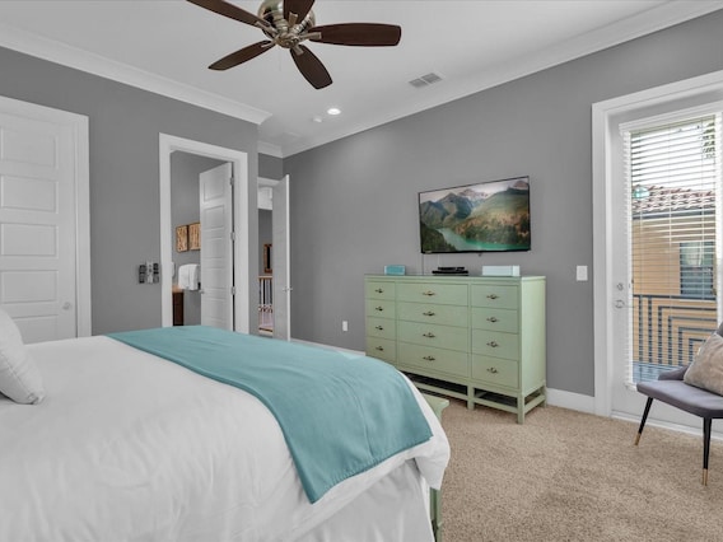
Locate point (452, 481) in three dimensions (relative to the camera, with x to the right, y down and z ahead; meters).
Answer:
(0.48, 1.12, 2.17)

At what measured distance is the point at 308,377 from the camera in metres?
1.37

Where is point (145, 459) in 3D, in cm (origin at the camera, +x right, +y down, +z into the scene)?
(-51, 44, 93)

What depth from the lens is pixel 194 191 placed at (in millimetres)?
5509

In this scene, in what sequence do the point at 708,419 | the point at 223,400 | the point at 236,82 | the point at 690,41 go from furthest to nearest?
1. the point at 236,82
2. the point at 690,41
3. the point at 708,419
4. the point at 223,400

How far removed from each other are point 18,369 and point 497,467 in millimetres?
2291

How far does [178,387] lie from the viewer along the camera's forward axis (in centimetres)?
129

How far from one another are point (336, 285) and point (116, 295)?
2.46m

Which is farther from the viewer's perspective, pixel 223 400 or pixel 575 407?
pixel 575 407

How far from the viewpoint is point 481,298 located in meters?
3.21

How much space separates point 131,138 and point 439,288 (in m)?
2.93

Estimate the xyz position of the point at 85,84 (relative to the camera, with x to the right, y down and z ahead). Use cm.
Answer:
(-221, -149, 314)

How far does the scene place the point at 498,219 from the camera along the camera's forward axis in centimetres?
360

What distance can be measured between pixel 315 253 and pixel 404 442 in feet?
13.3

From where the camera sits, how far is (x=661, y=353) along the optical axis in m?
2.95

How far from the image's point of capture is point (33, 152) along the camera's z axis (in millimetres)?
2868

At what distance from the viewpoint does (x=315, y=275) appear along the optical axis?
5321 mm

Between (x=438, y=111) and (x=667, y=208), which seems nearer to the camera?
(x=667, y=208)

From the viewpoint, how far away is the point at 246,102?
4.07 metres

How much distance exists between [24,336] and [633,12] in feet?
15.8

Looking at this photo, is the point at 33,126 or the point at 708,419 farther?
the point at 33,126

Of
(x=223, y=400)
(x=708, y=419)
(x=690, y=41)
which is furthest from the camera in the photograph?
(x=690, y=41)

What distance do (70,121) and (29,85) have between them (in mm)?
323
